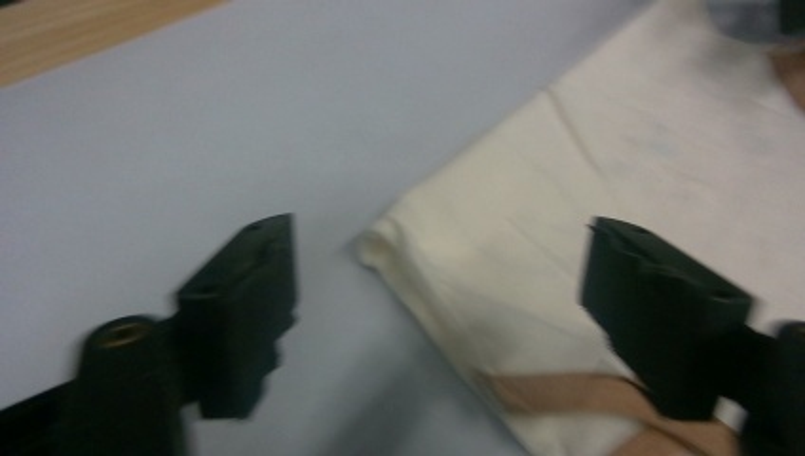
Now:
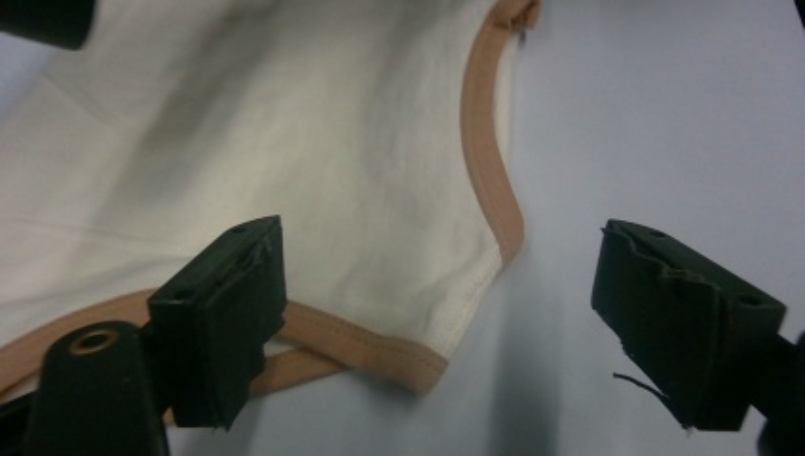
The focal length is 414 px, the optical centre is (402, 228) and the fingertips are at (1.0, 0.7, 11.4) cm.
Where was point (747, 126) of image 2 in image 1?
out of view
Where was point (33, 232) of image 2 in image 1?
[519, 240]
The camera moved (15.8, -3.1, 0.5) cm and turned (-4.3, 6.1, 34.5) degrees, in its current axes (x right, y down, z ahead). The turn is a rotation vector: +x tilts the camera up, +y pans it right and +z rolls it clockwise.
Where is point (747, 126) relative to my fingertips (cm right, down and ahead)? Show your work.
Same point in image 1: out of view, so can't triangulate
Depth by eye ≈ 15.3 cm
Right of the camera ≈ 12.9 cm
Down from the camera ≈ -3.8 cm
Offset = (right, down, depth) − fingertips = (12.9, -3.8, 15.3) − (1.0, 0.7, 11.4) = (11.9, -4.5, 3.9) cm
Is that point where the fingertips would close? no
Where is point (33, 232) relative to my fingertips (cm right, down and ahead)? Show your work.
Same point in image 1: (519, 240)
Lens distortion: small
Corrected for the turn = (519, 240) rotated by (4.3, -6.1, -34.5) degrees = (453, 156)
Shift in x = 453 − 33 = 420 px
Pixels from centre = 453 − 402 = 51 px
Depth = (focal length × move right − pixels from centre × move ahead) / shift = (414 × 15.8 − 51 × 0.5) / 420 = (6541.2 − 25.5) / 420 = 6515.7 / 420 = 15.5 cm
Right of the camera ≈ -14.0 cm
Down from the camera ≈ 0.2 cm
Offset = (right, down, depth) − fingertips = (-14.0, 0.2, 15.5) − (1.0, 0.7, 11.4) = (-15.0, -0.5, 4.1) cm
Is that point where the fingertips would close? no
